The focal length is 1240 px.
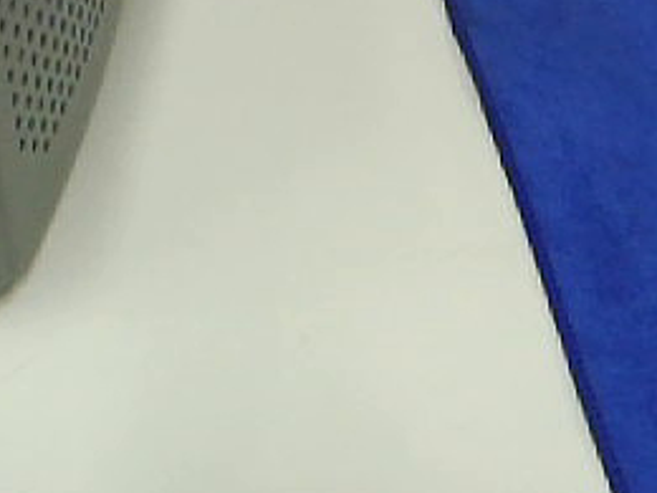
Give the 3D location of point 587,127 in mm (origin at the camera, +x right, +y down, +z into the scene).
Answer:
(107, -49, 521)

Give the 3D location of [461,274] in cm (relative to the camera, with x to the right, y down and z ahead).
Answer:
(5.0, 1.0, 46.7)

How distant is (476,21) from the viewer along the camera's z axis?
1.844 ft

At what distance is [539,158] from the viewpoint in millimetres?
509

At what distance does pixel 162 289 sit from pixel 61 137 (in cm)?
7.1

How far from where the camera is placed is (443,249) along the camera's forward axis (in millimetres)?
475

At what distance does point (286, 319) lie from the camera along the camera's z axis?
449 millimetres

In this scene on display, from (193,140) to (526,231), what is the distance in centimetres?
13.9

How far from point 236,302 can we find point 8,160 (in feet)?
0.33

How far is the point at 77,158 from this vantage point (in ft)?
1.64

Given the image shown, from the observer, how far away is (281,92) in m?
0.53

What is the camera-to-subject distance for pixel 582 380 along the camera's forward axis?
440 millimetres

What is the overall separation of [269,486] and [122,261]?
0.364 feet

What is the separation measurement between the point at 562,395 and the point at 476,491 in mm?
51

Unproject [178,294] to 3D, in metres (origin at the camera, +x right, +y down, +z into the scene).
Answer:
(-0.055, 0.018, 0.455)

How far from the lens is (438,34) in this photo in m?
0.56

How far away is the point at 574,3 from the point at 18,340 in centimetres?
29.6

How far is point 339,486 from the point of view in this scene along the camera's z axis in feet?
1.33
